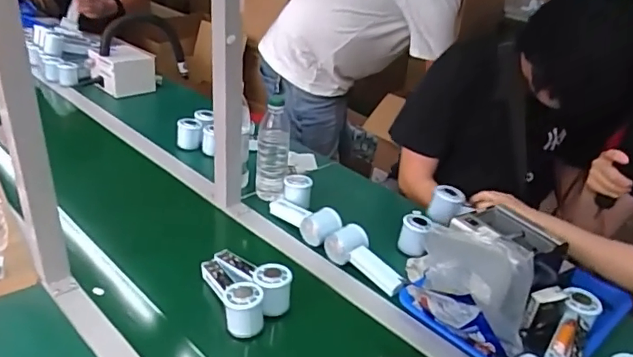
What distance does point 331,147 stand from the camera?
172.0cm

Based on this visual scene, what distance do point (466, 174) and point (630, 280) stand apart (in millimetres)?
404

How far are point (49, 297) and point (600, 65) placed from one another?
1036 mm

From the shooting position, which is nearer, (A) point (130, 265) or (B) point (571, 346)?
(B) point (571, 346)

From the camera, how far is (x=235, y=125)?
1.036 meters

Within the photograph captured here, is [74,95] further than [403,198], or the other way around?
[74,95]

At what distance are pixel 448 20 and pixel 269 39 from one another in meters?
0.584

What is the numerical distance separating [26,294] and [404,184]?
78.3 centimetres

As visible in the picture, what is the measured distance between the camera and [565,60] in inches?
38.12

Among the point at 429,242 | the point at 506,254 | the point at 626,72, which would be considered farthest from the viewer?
the point at 626,72

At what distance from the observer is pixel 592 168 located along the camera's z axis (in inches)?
36.50

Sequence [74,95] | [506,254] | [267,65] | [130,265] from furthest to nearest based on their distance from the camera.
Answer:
[267,65], [74,95], [130,265], [506,254]

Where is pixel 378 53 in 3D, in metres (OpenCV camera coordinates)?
(0.203, -0.406, 1.667)

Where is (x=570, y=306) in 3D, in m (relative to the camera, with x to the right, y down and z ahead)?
(0.377, 0.190, 0.762)

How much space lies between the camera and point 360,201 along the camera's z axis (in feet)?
4.044

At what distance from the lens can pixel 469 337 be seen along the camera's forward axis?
27.94 inches

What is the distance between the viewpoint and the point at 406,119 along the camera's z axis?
3.940 ft

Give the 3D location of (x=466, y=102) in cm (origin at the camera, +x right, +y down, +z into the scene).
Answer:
(33.4, -16.7, 113.9)

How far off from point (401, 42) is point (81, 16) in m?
1.142

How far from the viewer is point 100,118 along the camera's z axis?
4.307 feet

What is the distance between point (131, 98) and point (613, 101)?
120.0 cm

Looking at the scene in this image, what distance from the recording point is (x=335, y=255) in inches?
34.68

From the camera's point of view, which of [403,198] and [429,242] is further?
[403,198]
